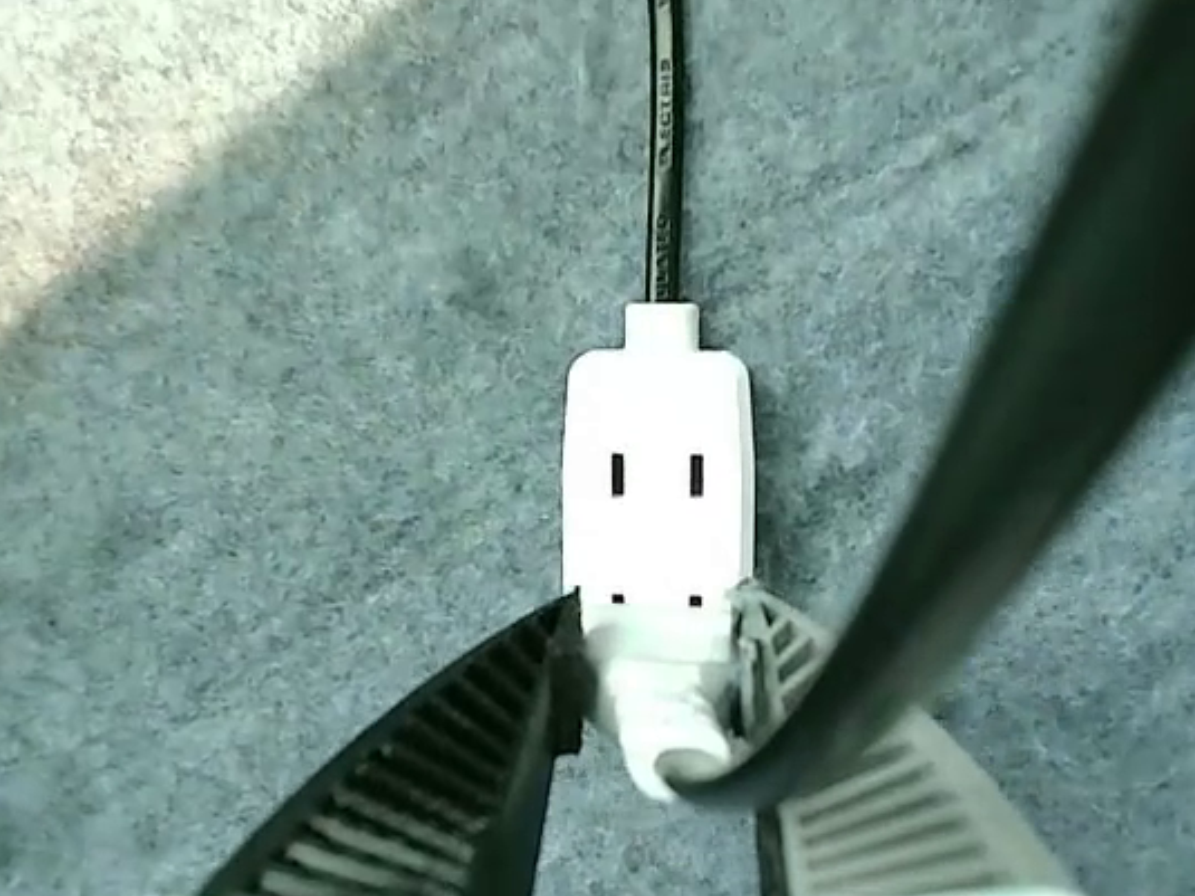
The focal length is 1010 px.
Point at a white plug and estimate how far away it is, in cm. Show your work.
Location: (655, 410)
Endpoints: (563, 551), (751, 551)
Apparent span = 751 - 563 = 188 px
Real span ~ 2.8 cm
Distance from the camera = focal length * real span / apparent span = 1010 * 2.8 / 188 = 15.0 cm
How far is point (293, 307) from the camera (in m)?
0.170
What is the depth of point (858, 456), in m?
0.168
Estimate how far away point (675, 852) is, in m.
0.188
